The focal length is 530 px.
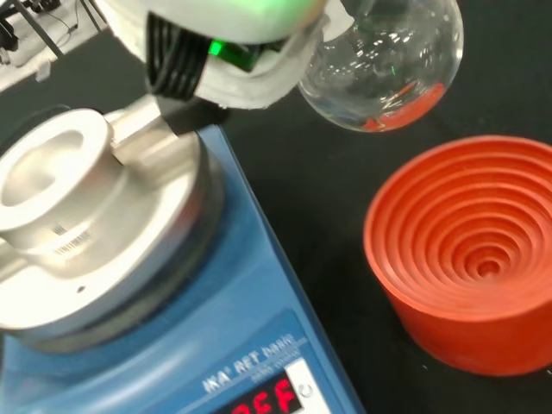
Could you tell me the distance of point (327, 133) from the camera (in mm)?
379

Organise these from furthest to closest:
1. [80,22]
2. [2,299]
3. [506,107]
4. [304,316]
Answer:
[80,22] > [506,107] > [2,299] > [304,316]

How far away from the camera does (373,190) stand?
0.326 metres

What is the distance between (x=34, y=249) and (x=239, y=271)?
9.8 cm

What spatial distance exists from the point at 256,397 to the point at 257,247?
2.80 inches

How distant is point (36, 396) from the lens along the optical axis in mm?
249

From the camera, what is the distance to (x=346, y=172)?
345 mm

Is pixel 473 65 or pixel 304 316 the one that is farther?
pixel 473 65

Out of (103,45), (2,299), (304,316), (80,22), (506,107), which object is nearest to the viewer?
(304,316)

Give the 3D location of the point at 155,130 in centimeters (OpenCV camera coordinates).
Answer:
(-6.1, -3.8, 26.2)

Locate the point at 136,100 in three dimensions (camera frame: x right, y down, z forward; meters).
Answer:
(-0.141, -0.107, 0.526)

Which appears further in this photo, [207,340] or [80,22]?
[80,22]

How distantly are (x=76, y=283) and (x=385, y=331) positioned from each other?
149 millimetres

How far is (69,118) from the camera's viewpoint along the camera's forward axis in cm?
27.7

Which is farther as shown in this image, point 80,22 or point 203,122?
point 80,22

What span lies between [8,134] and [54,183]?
0.407 m

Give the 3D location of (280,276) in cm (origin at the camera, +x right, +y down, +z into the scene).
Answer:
(0.1, 3.1, 23.6)

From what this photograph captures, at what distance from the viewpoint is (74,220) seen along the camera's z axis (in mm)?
245

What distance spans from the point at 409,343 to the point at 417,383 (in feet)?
0.065

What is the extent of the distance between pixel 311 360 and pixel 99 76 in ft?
1.615

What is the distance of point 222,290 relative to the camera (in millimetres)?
244

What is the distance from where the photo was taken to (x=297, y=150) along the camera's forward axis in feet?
1.244

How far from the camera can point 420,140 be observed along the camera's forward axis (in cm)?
33.8
